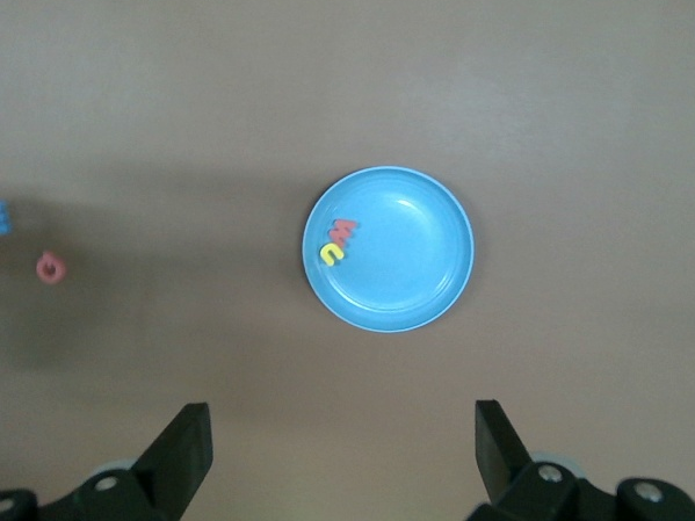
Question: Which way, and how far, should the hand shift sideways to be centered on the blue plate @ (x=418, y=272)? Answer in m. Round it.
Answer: Right: 0.07 metres.

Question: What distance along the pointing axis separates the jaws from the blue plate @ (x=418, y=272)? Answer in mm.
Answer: 376 millimetres.

